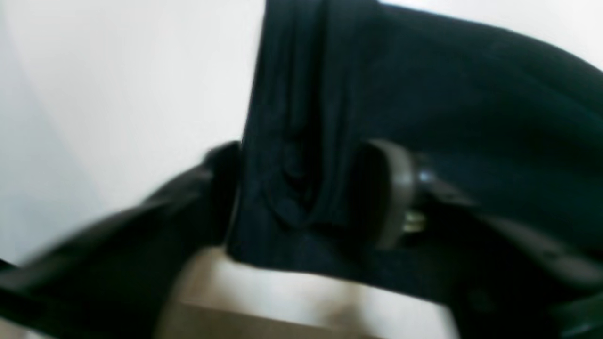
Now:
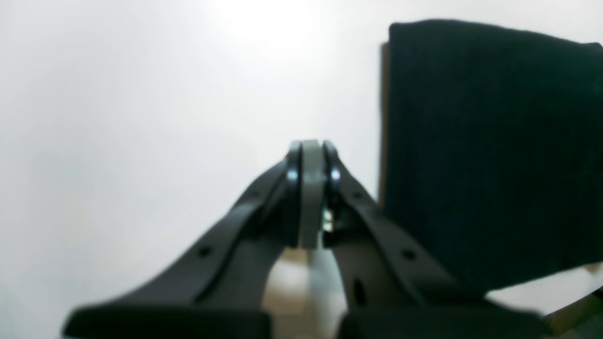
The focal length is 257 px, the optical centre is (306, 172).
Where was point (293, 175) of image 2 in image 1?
moved
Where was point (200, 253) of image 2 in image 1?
on the gripper
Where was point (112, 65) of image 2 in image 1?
out of view
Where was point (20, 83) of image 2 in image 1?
out of view
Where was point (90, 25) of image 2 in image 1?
out of view
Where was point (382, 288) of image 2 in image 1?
on the gripper
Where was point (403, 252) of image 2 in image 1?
on the gripper
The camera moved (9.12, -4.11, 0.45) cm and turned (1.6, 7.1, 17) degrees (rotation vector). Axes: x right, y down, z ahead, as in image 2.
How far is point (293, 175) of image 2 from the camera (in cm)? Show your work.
Match in image 1: it moved, so can't triangulate
Depth by eye ≈ 9.7 cm
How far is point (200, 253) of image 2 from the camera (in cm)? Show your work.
Match in image 1: it moves with the camera, so can't triangulate
Depth by eye ≈ 6.2 cm
